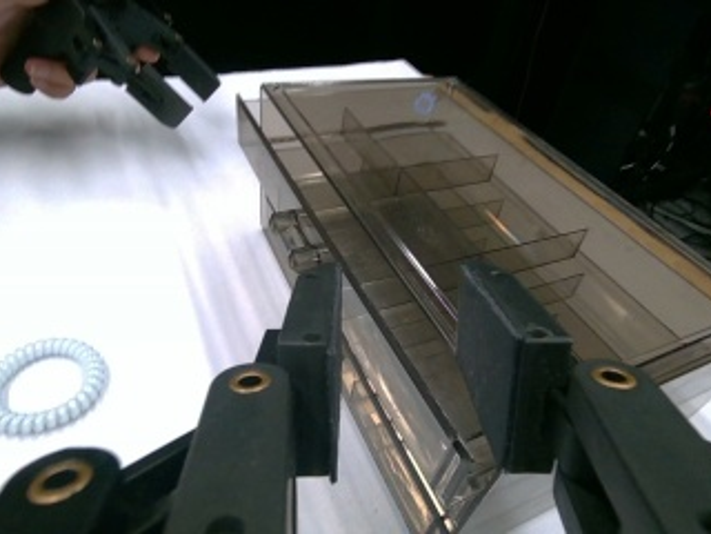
Operator: What is the distance between the camera and point (505, 348)?
Robot: About 76 mm.
Operator: What is the distance between the camera and point (687, 27)?
Robot: About 1220 mm.
Operator: What is the distance between the camera and point (105, 439)?
Robot: About 219 mm.
